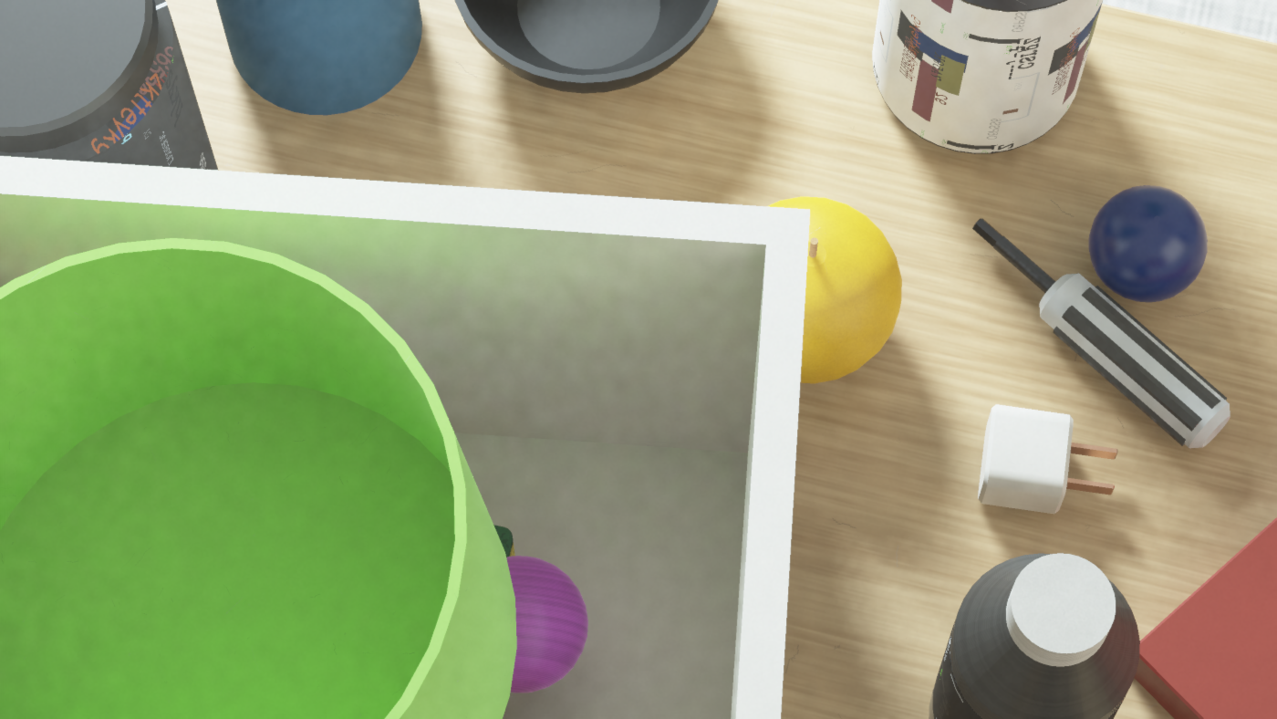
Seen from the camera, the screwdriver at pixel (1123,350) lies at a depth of 38.6 inches.
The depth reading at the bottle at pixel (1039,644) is 32.8 inches.
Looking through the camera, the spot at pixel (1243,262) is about 39.9 inches away.
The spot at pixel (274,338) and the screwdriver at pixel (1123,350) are 12.0 inches apart.
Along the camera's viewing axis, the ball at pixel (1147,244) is 38.4 inches out.
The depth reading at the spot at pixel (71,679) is 32.9 inches.
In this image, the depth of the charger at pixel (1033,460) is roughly 37.8 inches.
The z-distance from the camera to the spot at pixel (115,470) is 33.8 inches.
